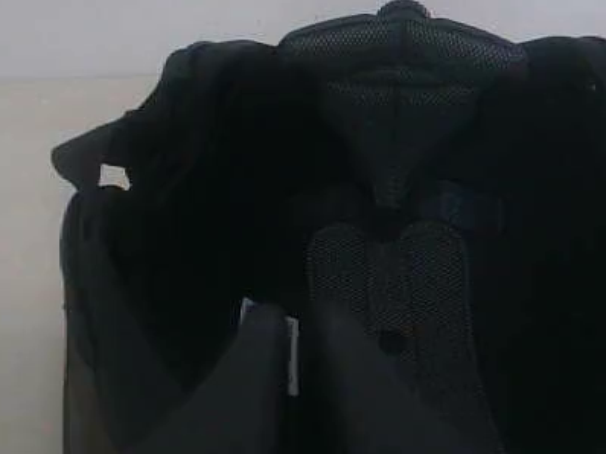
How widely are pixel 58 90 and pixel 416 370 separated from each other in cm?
44.9

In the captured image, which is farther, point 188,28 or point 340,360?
point 188,28

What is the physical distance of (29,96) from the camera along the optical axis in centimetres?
64.0

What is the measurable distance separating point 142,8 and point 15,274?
0.295 metres

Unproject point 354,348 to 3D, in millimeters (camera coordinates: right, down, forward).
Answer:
(7, 16, 99)

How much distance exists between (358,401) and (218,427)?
16 mm

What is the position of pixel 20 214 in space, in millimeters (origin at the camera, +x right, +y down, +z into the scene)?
(-186, -9, 494)

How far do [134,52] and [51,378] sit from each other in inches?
14.57

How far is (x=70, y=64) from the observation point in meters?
0.659

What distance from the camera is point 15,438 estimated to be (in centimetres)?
34.4

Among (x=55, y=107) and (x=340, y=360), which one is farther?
(x=55, y=107)

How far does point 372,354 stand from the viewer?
0.321 ft

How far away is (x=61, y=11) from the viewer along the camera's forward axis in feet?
2.063

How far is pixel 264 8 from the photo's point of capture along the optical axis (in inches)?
26.02

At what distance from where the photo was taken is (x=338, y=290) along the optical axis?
352mm

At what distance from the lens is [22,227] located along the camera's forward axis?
1.579ft

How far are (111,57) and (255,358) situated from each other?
614 millimetres

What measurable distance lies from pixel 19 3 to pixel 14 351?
349mm

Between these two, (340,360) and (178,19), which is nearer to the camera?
(340,360)

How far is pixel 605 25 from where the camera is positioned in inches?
28.49

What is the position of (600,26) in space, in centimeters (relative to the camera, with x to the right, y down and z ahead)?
(28.8, -19.4, 72.4)
